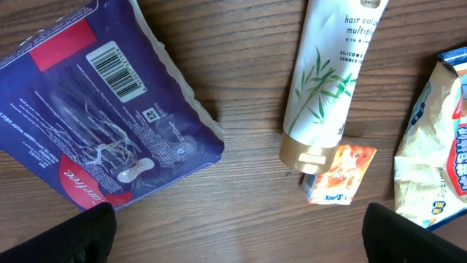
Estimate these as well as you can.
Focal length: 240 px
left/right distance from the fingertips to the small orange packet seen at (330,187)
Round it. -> Around 10 cm right.
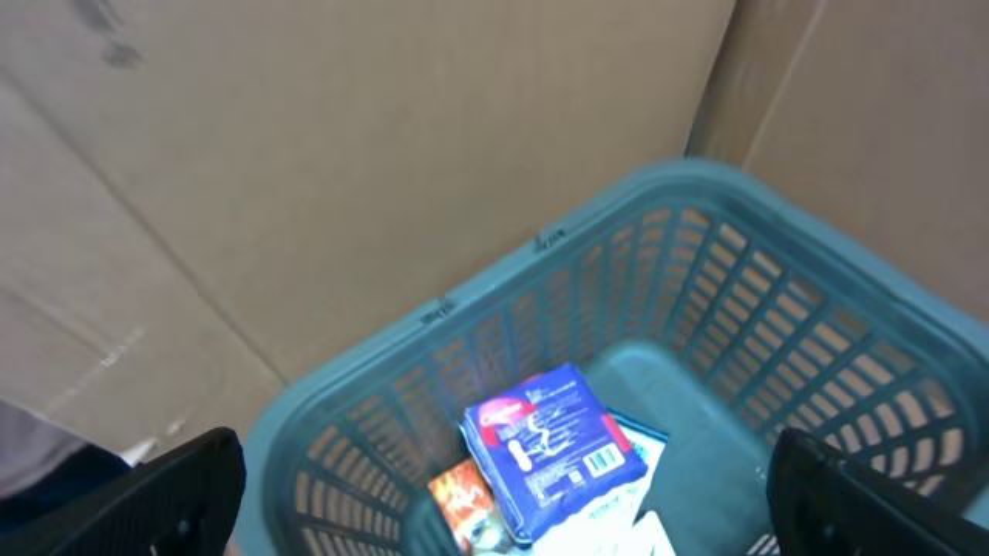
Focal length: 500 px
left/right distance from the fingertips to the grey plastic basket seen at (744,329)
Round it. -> Around 23 cm right.
